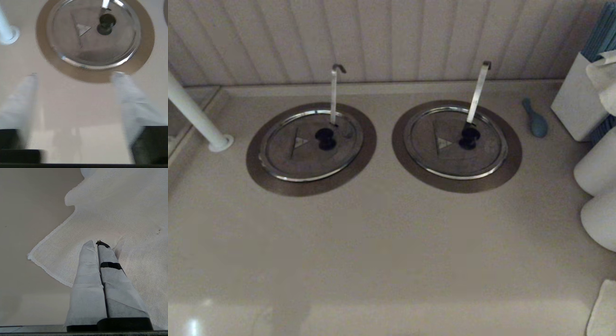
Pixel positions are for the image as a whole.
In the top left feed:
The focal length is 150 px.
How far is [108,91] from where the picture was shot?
359 mm

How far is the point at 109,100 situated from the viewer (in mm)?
352

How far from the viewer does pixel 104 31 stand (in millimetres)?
403

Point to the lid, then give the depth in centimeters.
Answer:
(93, 44), 39.5 centimeters

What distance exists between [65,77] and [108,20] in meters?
0.188

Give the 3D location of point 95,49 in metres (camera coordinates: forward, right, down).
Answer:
(0.391, 0.028, -0.087)

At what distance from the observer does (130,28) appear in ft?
1.379

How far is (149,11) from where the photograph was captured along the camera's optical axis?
0.448 meters

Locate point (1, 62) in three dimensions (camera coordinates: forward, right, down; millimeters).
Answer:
(350, -203, -54)

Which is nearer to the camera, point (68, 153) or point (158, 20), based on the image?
point (68, 153)

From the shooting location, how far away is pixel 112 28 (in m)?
0.418

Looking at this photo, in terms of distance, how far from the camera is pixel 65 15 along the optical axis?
41.4cm

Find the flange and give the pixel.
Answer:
(93, 75)

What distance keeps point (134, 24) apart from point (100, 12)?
0.097 m

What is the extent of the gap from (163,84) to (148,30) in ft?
0.479

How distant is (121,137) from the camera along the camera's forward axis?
1.078ft

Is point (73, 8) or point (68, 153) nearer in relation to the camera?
point (68, 153)

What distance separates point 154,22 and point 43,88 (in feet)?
1.118
